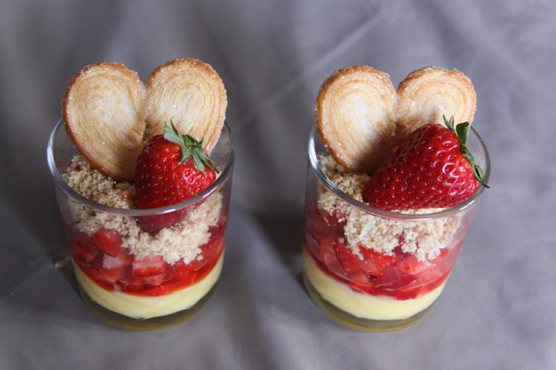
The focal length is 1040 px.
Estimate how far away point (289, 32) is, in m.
0.556
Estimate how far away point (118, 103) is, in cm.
42.8
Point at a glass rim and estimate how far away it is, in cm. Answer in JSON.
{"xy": [133, 210], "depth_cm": 40.2}
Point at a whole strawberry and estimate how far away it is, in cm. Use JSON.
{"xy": [426, 171], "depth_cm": 40.4}
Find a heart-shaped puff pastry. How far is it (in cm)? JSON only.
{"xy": [140, 111], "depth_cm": 43.2}
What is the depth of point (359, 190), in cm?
43.2
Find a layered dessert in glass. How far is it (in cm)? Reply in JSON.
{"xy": [142, 240], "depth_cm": 41.1}
